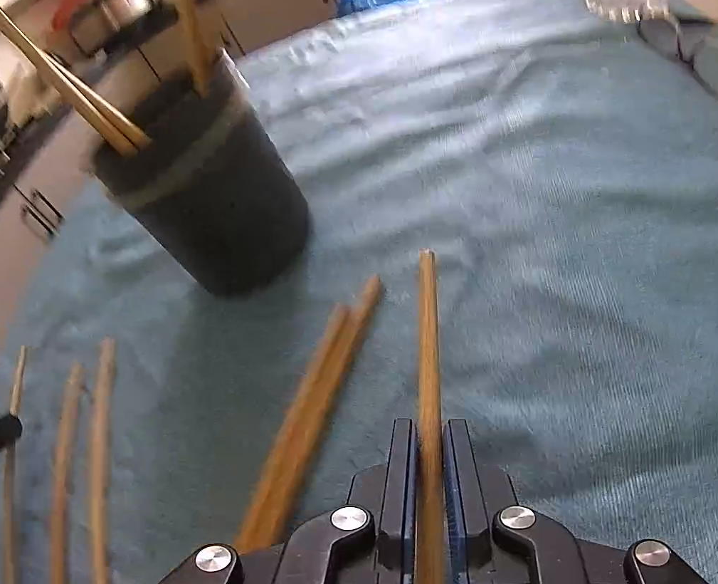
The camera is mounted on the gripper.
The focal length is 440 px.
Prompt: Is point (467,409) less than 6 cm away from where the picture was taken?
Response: No

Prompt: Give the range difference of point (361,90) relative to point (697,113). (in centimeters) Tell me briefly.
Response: From the camera, point (361,90) is more distant than point (697,113) by 13.0 cm.

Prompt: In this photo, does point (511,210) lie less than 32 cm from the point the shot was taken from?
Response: Yes

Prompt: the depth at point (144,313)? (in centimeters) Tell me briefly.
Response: From where the picture was taken, point (144,313) is about 25.2 cm away.

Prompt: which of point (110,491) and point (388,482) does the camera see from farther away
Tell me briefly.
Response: For point (110,491) versus point (388,482), the deeper object is point (110,491).

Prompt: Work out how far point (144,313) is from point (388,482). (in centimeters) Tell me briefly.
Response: The distance from point (144,313) to point (388,482) is 22.1 cm.

